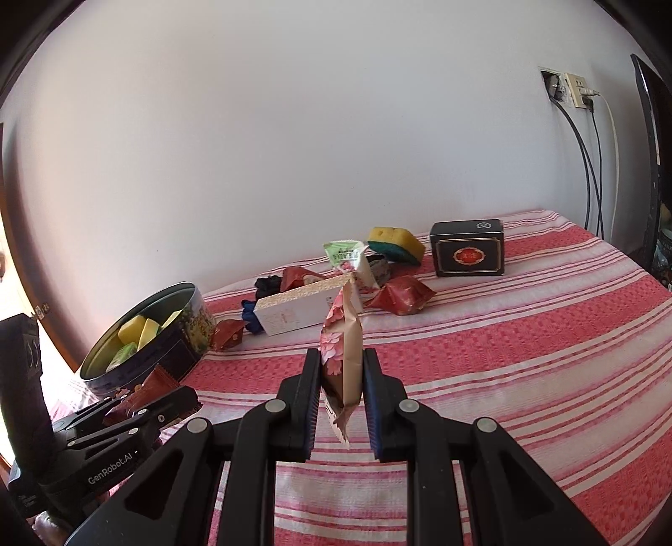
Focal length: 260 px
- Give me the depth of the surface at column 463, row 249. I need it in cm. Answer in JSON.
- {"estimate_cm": 26.9}
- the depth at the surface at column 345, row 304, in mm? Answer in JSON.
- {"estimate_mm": 126}
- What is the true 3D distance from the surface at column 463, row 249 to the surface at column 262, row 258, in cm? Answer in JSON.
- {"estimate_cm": 35.9}
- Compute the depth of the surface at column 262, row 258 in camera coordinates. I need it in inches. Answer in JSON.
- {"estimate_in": 18.9}
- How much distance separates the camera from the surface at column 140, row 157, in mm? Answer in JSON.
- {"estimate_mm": 365}
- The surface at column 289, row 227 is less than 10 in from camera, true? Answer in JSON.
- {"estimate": false}
